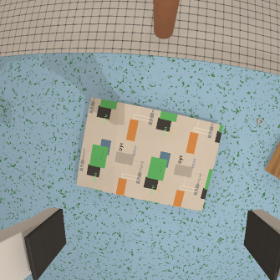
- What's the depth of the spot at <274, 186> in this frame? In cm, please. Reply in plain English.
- The camera is separated from the spot at <274, 186> by 37.4 cm.
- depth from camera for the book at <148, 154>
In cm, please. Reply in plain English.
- Relative to the camera, the book at <148, 154> sits at a depth of 36.0 cm.
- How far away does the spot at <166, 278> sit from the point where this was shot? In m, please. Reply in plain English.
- From the viewpoint of this photo, the spot at <166, 278> is 0.404 m away.
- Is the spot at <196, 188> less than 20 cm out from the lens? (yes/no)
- No.
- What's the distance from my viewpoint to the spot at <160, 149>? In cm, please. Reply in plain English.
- The camera sees the spot at <160, 149> at a depth of 35.9 cm.
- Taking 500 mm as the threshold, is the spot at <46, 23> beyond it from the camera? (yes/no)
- Yes.
